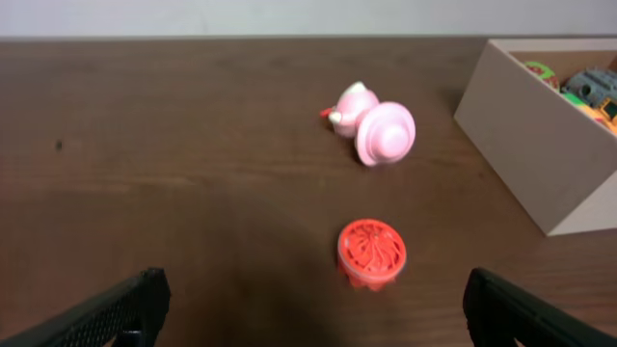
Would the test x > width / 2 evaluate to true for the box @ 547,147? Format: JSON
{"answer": "yes"}
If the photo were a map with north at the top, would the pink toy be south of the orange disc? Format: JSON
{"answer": "no"}
